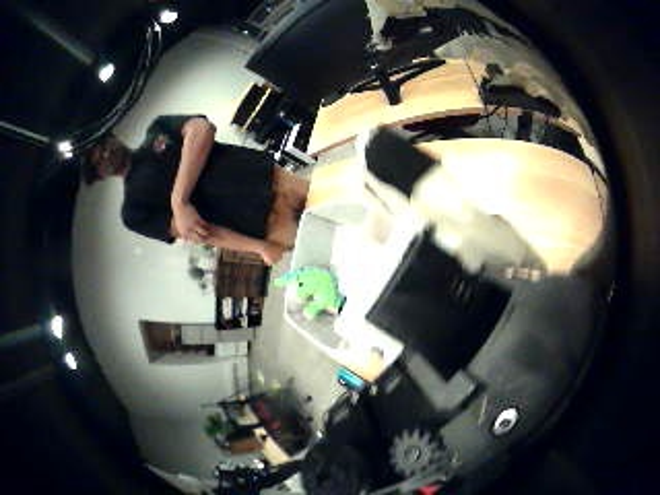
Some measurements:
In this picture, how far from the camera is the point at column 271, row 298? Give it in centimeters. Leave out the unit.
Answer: 236.8
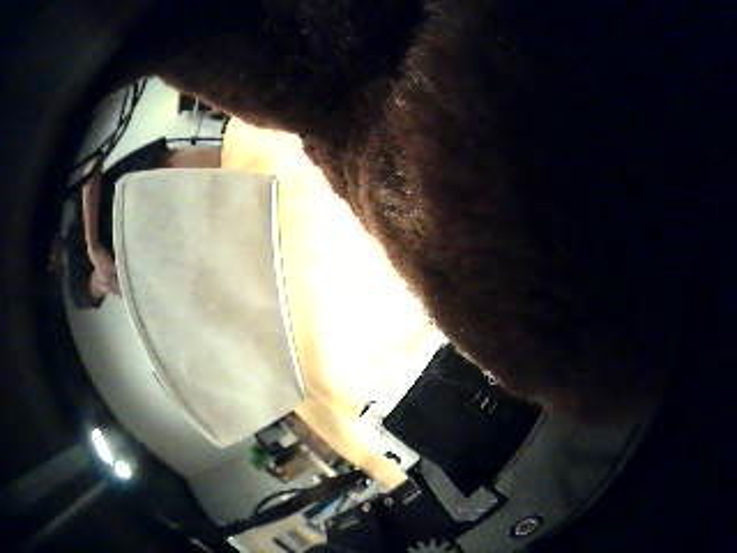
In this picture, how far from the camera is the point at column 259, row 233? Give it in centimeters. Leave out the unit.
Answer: 15.2
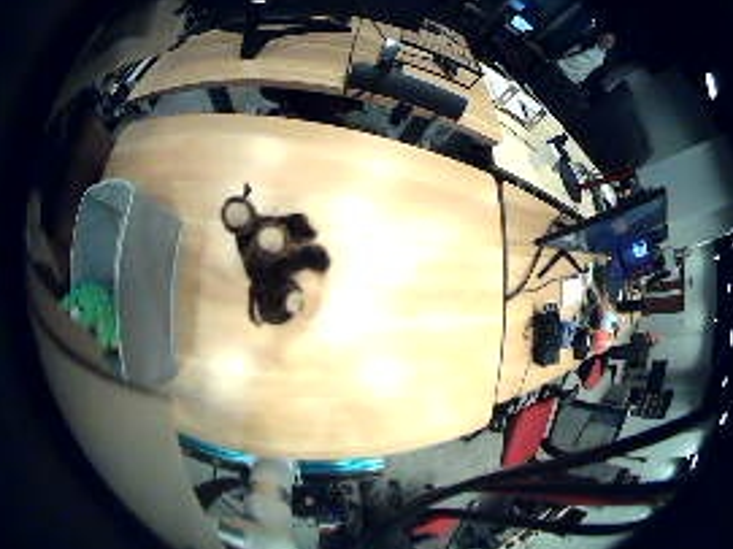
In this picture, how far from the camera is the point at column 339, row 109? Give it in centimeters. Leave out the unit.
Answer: 70.9
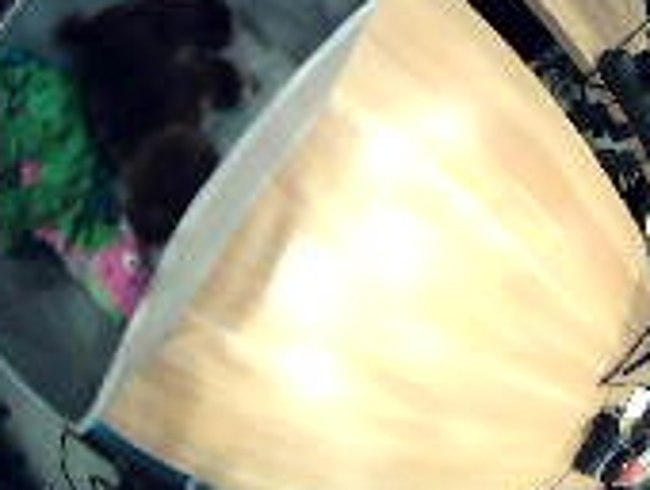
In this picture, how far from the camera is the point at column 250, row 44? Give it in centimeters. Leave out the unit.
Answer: 26.1
